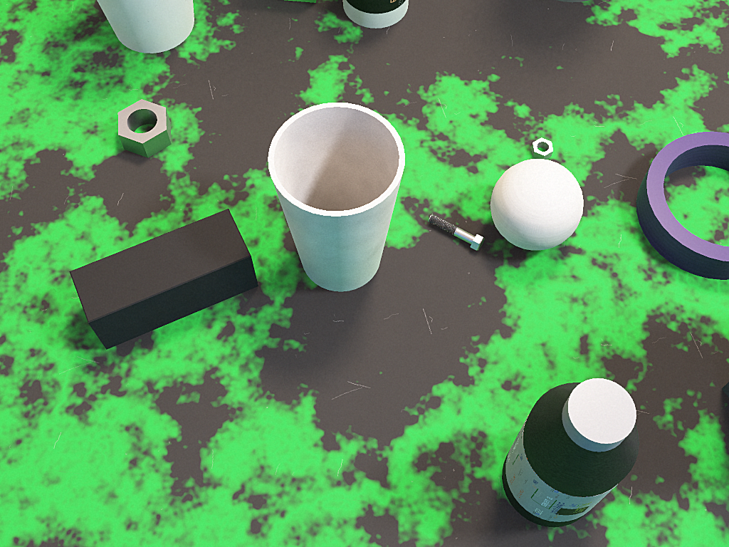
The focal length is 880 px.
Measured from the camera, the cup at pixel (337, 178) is twenty-one inches away.
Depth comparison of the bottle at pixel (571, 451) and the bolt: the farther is the bolt.
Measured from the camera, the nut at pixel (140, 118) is twenty-four inches away.
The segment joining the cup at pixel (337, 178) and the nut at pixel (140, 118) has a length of six inches.
